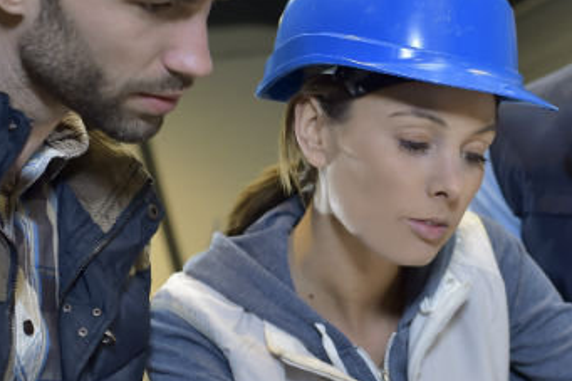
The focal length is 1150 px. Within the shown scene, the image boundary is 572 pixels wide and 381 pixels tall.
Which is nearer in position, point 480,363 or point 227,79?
point 480,363

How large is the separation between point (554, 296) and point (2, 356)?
87cm

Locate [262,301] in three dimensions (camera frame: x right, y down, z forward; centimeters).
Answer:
(-3, 14, 148)

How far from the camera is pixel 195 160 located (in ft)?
27.3

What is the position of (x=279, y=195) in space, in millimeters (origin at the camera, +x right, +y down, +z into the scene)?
(-9, 8, 1722)

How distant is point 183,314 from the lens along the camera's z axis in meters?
1.46

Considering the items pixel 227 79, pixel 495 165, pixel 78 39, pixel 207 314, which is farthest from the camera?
pixel 227 79

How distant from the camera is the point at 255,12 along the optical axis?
28.2ft

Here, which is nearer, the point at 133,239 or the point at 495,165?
the point at 133,239

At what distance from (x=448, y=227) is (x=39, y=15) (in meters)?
0.58

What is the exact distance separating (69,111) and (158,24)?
0.22 metres

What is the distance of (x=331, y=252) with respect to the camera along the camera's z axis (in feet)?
5.23

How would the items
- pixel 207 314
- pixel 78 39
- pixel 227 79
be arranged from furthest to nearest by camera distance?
pixel 227 79 > pixel 207 314 > pixel 78 39

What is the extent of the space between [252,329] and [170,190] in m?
6.76

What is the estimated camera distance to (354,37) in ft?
4.77

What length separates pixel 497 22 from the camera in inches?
57.7

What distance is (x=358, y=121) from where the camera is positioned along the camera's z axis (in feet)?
4.98

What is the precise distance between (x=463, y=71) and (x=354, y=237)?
0.31 m

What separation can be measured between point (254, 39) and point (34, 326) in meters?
7.47

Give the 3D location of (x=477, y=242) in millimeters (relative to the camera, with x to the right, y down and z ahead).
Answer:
(275, 75, 1639)

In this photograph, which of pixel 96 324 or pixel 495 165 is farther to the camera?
pixel 495 165

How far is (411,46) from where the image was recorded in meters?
1.42

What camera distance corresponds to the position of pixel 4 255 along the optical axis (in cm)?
122
